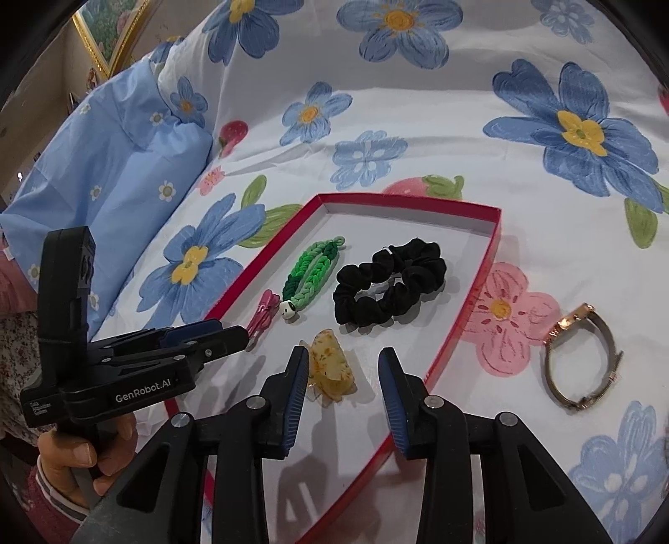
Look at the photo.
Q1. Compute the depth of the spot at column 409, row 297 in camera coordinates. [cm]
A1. Close to 16.5 cm.

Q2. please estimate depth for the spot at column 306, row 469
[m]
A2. About 0.134 m.

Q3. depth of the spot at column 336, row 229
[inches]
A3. Depth: 10.6 in.

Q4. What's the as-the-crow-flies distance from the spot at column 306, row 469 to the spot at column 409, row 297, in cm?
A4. Just about 13.3 cm.

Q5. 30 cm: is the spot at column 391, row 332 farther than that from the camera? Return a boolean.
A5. false

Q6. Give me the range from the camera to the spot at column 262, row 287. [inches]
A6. Roughly 10.3 in from the viewpoint.

